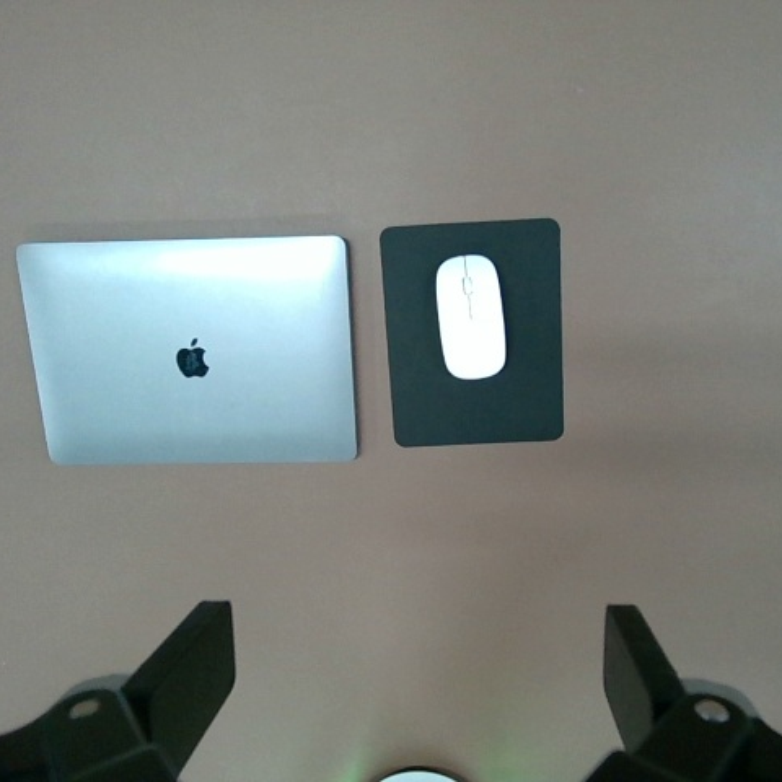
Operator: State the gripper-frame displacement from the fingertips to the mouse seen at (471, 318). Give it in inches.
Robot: 0.9 right, then 3.8 up, then 16.1 forward
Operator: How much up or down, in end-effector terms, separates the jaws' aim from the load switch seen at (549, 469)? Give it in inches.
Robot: no load switch visible
